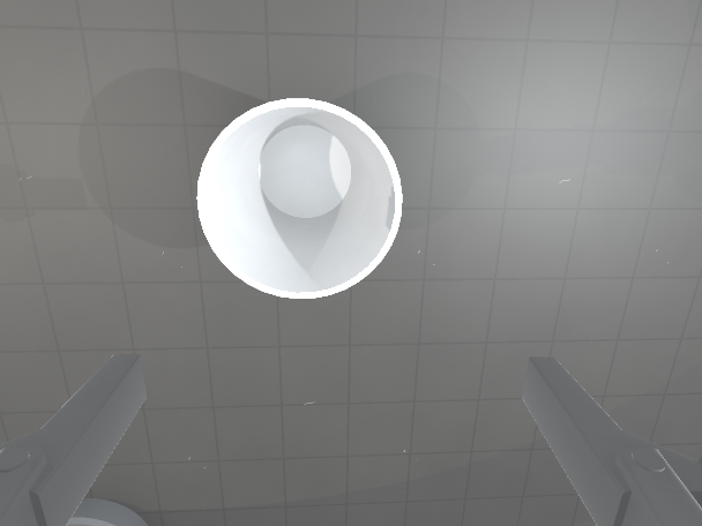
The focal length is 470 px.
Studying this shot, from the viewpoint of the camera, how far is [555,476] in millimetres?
379

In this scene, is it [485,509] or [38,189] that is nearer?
[38,189]

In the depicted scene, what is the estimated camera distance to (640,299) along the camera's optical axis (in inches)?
12.90

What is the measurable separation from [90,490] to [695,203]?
466 millimetres

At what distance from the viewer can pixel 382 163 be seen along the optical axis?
8.03 inches

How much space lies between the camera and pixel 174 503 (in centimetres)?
36.1

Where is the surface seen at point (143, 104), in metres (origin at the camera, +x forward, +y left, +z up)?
(0.262, 0.114, 0.088)

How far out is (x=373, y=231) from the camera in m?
0.225

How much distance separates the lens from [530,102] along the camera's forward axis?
277mm

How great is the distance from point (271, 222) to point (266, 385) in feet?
0.419

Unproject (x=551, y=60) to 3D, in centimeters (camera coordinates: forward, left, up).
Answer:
(26.9, -11.3, 11.4)

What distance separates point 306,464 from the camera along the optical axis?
0.357 m

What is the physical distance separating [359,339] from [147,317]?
0.140m

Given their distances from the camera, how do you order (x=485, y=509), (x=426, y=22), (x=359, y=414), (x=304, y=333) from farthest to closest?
(x=485, y=509) → (x=359, y=414) → (x=304, y=333) → (x=426, y=22)

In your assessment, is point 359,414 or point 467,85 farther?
point 359,414

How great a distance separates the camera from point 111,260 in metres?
0.291

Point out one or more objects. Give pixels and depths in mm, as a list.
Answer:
- cup (299, 198): 283 mm

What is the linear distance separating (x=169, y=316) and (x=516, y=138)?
0.798 ft
